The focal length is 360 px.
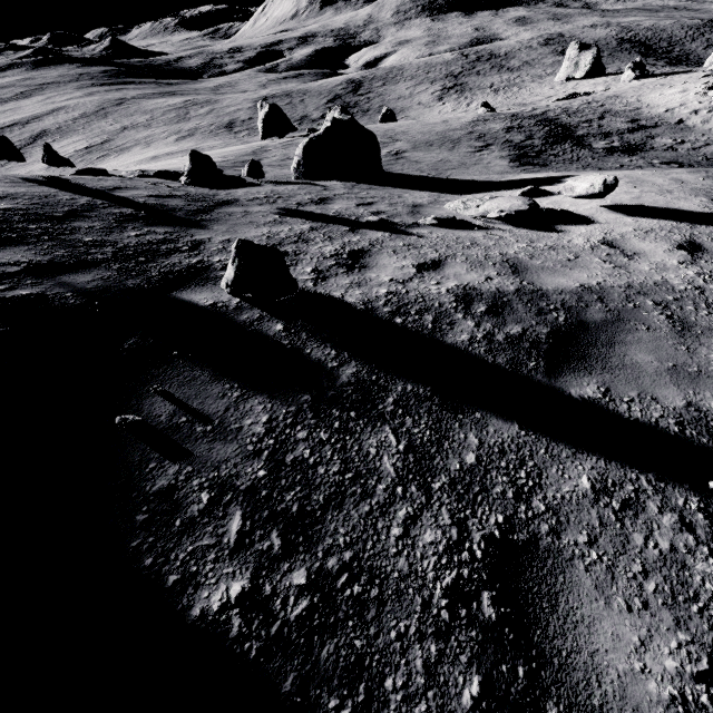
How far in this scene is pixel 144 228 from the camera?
525 centimetres

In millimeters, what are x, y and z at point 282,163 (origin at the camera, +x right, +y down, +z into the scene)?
(-3315, -8650, 15953)

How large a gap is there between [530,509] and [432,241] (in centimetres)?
449

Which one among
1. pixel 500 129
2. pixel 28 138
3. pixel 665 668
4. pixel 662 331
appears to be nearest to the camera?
pixel 665 668

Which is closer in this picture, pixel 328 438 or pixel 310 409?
pixel 328 438

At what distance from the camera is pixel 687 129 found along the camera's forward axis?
68.8 feet

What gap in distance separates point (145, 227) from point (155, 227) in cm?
13

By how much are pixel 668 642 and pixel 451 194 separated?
10.2 m

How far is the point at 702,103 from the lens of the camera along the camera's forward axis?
2366 centimetres

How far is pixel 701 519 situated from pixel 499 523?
4.12 ft

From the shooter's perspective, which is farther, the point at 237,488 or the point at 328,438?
the point at 328,438

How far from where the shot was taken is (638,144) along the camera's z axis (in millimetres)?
18766

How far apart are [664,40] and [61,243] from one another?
393 feet

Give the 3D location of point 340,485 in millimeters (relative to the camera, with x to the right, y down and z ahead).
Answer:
(-100, 795, 2203)

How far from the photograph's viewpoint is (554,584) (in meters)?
1.87

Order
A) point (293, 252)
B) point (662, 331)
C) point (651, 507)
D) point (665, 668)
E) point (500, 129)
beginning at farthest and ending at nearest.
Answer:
point (500, 129) → point (293, 252) → point (662, 331) → point (651, 507) → point (665, 668)

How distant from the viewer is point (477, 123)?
23.8 meters

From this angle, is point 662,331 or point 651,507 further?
point 662,331

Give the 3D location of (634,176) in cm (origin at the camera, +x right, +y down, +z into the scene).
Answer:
(760, -492, 975)

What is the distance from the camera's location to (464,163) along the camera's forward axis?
1521 centimetres

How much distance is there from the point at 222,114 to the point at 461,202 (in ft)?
237

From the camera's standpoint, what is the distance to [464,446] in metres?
2.48

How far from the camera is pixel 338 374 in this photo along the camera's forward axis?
2889 millimetres
